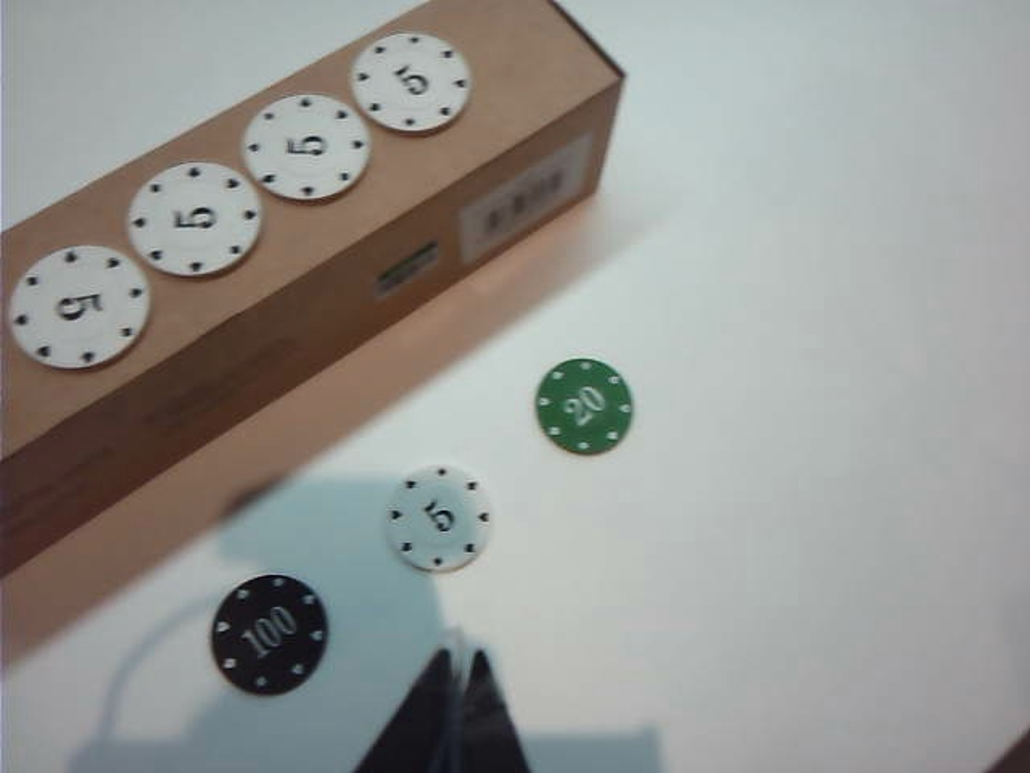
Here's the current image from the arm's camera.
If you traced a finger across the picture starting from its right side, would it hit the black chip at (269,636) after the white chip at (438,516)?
yes
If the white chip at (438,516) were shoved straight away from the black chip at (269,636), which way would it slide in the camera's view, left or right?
right
